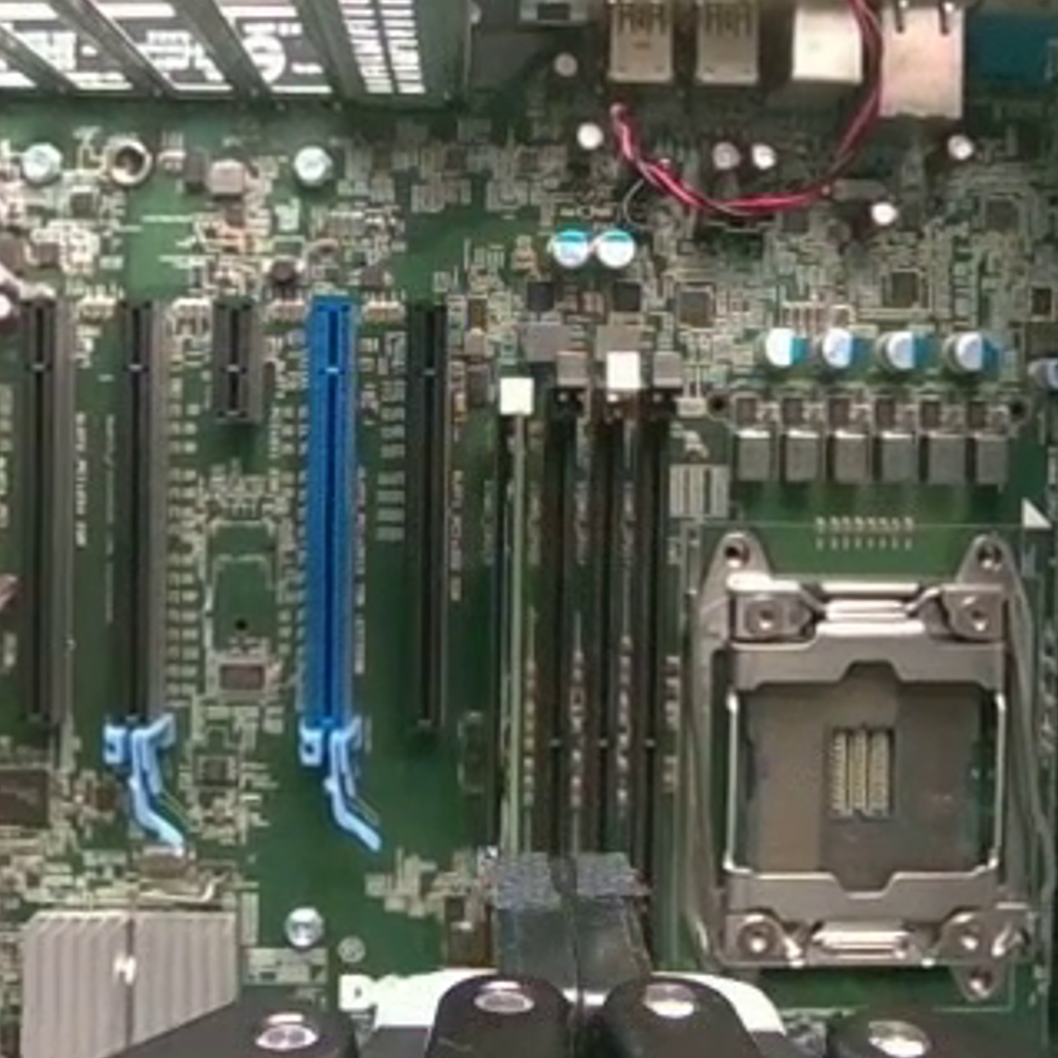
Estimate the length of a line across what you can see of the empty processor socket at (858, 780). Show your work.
True span ~ 8.3 cm
Opposite edges: (852, 581), (865, 962)
Apparent span = sqrt((865 - 852)**2 + (962 - 581)**2) = 381 px
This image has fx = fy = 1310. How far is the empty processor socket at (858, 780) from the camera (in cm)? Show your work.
Depth = focal length * true span / apparent span = 1310 * 8.3 / 381 = 28.5 cm
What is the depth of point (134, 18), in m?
0.221
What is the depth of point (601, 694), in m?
0.283
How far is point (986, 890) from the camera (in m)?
0.283
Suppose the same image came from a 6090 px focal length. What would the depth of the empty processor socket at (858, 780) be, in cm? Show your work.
Depth = focal length * true span / apparent span = 6090 * 8.3 / 381 = 132.7 cm
